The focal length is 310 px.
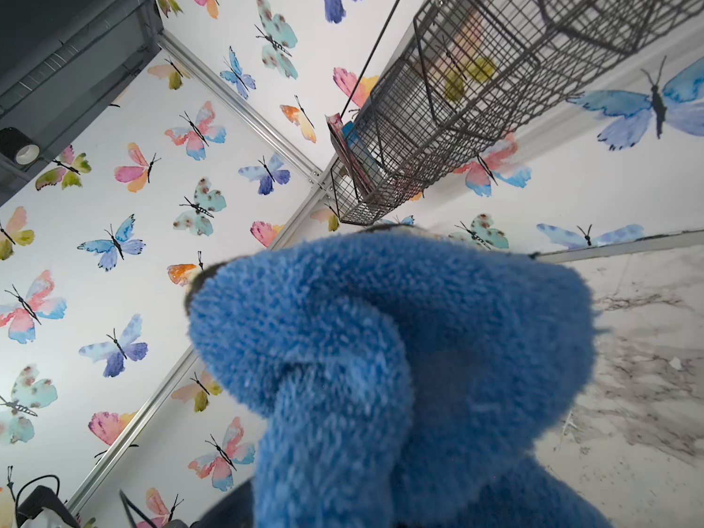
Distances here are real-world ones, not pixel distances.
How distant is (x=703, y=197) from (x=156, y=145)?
3.315ft

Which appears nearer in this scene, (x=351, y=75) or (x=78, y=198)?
(x=351, y=75)

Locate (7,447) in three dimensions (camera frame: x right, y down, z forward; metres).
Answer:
(-0.707, 0.349, 0.605)

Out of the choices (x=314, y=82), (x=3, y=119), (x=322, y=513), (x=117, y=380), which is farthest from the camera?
(x=3, y=119)

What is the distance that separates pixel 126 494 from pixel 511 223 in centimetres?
96.6

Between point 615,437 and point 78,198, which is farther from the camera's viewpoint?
point 78,198

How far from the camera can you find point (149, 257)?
2.457 feet

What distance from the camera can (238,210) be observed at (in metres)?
0.824

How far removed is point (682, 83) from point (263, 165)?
780 millimetres

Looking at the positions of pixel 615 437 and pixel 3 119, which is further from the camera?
pixel 3 119

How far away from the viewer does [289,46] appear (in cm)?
58.0

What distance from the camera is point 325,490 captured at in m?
0.048

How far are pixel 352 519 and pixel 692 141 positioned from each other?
49.3 centimetres

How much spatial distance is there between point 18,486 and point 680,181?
3.913 ft

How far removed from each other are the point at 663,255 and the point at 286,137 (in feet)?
2.513

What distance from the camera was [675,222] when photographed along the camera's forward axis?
16.48 inches

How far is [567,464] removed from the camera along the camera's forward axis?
0.345 m

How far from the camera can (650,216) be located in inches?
17.10

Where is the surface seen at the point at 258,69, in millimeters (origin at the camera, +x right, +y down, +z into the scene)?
(-211, -407, 681)

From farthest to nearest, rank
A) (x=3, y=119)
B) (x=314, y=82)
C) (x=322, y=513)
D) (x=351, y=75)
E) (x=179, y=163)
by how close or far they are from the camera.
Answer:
(x=3, y=119) > (x=179, y=163) > (x=314, y=82) > (x=351, y=75) > (x=322, y=513)

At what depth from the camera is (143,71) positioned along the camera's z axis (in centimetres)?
77.5

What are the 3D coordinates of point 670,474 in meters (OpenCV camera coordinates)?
(0.263, 0.162, 0.281)

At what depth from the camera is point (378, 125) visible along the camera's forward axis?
529mm
